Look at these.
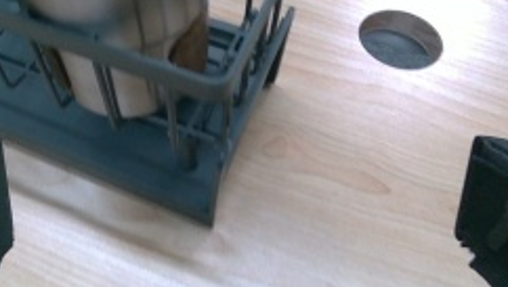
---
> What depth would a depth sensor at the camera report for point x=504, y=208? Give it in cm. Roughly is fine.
8 centimetres
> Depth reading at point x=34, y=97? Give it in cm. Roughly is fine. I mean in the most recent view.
22 centimetres
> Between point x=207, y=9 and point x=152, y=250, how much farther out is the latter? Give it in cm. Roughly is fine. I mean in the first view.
4 centimetres
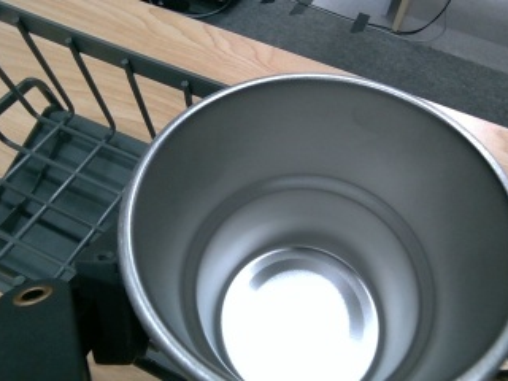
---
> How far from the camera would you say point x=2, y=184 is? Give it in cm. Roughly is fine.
17 centimetres
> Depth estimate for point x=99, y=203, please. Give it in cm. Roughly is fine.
19 centimetres
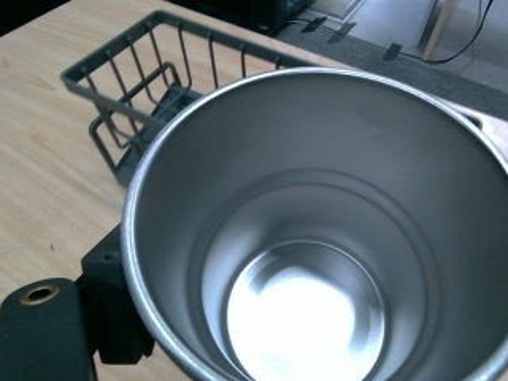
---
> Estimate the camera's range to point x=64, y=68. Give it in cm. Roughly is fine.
39 centimetres
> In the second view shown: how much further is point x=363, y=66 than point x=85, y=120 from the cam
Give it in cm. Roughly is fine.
108 centimetres
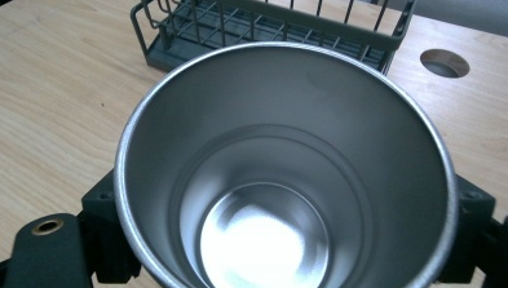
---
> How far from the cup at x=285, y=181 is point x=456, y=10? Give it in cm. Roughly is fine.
202 centimetres
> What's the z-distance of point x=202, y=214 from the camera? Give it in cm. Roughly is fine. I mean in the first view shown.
21 centimetres
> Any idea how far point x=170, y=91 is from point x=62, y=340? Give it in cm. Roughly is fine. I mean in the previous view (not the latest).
26 centimetres
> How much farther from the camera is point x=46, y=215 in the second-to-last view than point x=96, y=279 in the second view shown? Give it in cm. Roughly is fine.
21 centimetres
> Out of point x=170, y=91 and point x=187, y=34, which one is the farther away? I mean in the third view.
point x=187, y=34
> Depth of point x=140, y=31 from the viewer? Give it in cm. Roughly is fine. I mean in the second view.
31 centimetres
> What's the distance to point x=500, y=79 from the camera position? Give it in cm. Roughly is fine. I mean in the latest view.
30 centimetres
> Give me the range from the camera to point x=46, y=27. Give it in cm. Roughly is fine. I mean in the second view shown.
15 centimetres
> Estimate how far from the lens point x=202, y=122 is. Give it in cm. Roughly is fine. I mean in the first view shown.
19 centimetres
